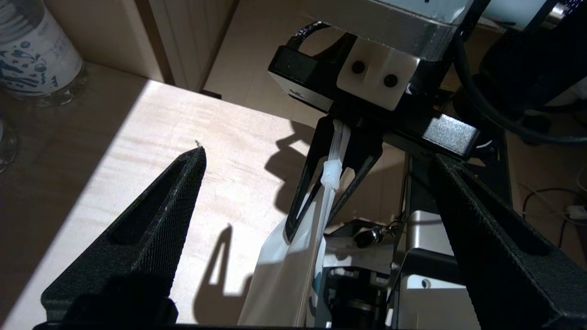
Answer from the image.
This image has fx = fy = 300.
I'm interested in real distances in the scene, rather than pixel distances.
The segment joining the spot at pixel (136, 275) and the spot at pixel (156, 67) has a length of 0.277 m.
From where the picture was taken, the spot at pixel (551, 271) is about 0.071 m away.
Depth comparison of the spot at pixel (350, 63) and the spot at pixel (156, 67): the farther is the spot at pixel (156, 67).
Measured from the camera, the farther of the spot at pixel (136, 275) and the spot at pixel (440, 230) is the spot at pixel (440, 230).
